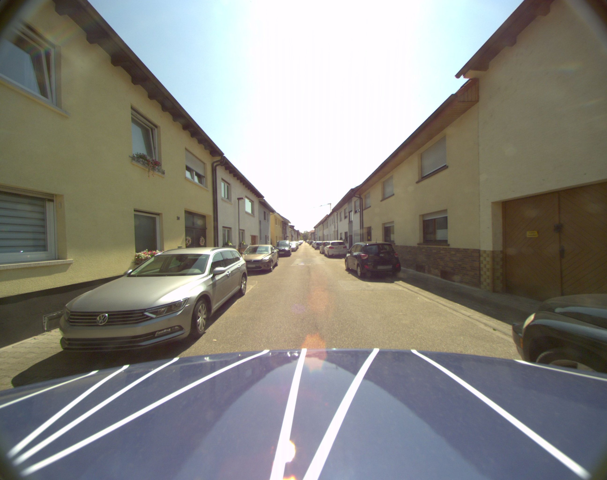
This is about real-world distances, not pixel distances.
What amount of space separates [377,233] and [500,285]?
30.1ft

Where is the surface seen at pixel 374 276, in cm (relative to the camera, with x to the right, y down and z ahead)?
(324, 159, 994)

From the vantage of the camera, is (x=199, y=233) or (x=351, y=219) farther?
(x=351, y=219)

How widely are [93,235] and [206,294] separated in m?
3.22

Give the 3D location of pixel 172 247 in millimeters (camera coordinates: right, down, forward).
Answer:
(-4692, 183, 7584)

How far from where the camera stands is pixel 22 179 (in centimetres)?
356

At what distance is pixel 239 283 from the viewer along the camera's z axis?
5.89 meters

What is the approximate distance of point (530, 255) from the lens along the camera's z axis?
16.7 ft

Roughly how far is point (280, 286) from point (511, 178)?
7.33 m

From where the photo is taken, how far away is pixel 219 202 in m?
11.9

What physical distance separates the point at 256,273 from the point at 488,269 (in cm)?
977

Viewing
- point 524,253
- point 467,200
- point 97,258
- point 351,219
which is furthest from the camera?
point 351,219

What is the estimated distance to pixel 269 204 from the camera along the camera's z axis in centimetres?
2476

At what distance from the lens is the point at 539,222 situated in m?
4.85

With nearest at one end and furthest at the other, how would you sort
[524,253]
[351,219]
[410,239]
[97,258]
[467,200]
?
[97,258] < [524,253] < [467,200] < [410,239] < [351,219]

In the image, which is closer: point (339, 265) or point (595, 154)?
point (595, 154)

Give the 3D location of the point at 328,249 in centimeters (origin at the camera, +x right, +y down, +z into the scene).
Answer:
(222, 68, 1979)

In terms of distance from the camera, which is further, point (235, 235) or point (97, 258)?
point (235, 235)

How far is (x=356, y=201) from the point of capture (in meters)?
20.8

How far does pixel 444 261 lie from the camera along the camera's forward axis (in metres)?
7.74

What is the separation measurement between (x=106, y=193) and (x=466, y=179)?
989 cm

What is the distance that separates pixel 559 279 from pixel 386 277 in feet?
17.1

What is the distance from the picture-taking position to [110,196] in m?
5.17
